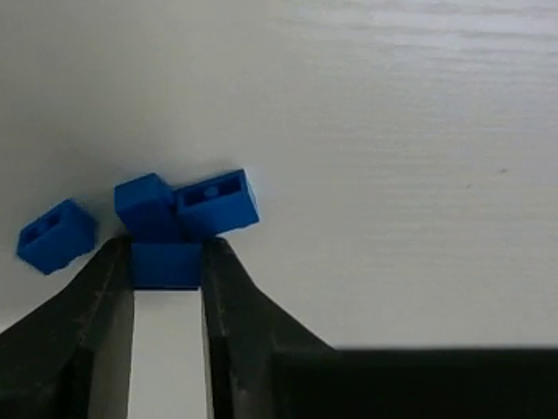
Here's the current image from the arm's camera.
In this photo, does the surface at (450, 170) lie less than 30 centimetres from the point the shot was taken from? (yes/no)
yes

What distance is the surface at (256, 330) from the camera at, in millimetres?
89

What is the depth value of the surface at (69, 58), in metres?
0.110

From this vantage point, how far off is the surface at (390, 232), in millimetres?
157

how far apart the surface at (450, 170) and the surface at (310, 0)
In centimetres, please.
5.5

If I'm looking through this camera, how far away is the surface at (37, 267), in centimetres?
13.6

